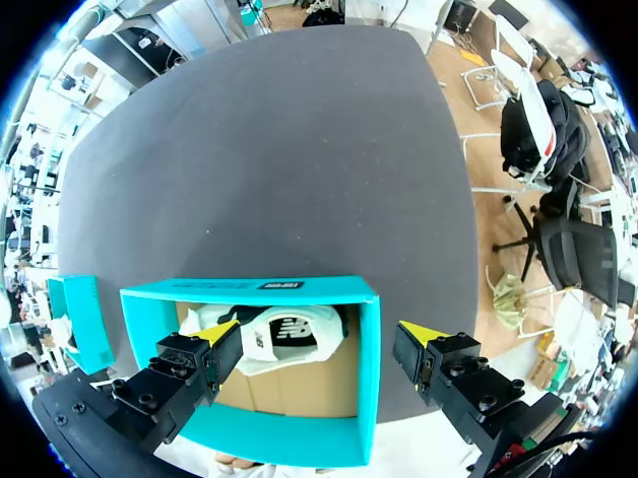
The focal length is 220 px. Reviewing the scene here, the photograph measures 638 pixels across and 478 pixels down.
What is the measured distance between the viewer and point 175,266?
36.1 centimetres

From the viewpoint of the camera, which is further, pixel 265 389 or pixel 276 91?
pixel 276 91

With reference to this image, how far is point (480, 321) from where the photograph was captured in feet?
3.308

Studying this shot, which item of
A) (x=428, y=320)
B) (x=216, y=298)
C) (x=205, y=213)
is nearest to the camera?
(x=216, y=298)

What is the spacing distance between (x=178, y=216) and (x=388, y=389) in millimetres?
533

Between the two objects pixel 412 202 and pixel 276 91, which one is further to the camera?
pixel 276 91

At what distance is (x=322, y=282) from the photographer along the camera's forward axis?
284 millimetres

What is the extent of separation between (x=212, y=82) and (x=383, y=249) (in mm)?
546

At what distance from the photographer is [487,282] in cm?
101.8

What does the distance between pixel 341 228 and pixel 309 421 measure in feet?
1.239

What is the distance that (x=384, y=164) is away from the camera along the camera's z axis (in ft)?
1.114

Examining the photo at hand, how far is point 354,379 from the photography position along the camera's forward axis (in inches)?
12.72

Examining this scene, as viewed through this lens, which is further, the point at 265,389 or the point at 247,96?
the point at 247,96

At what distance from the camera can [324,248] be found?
341 mm

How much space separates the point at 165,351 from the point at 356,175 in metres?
0.343

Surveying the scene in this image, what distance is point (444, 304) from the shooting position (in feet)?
1.057

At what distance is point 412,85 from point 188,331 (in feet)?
2.067

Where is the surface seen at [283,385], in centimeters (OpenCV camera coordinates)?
(-6.6, 27.1, 32.9)

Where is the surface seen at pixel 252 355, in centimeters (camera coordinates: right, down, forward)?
(-8.8, 15.3, 24.3)

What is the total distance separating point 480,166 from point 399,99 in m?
1.151

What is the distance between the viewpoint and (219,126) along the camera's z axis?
0.367 meters

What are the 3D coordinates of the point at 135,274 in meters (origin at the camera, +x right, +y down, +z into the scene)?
(-0.439, 0.082, 0.370)

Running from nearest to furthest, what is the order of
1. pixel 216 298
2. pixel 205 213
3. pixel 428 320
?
pixel 216 298 < pixel 428 320 < pixel 205 213
